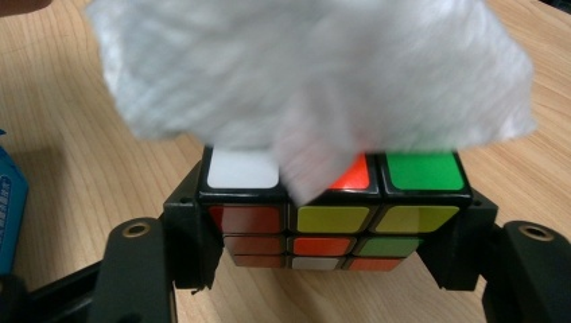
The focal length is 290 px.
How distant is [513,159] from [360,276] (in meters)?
0.121

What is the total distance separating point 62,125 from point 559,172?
0.295 metres

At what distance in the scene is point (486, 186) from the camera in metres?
0.160

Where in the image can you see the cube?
[330,216]

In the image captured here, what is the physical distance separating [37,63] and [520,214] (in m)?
0.326

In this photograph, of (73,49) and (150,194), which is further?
(73,49)

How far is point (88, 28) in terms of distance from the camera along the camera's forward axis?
243mm

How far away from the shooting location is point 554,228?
0.479 ft

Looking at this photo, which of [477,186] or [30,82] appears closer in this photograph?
[477,186]

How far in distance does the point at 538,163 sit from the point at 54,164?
276mm

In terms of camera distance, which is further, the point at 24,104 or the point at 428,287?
the point at 24,104

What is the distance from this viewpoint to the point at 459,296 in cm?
12.6

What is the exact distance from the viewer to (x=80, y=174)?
159mm

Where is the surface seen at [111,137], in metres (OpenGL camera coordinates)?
(-0.104, 0.014, -0.174)

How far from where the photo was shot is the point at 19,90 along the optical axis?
0.197 meters

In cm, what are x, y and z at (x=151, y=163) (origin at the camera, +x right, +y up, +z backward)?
(-7.5, -0.1, -16.4)

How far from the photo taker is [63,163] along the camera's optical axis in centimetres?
16.2

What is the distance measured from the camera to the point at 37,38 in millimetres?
233
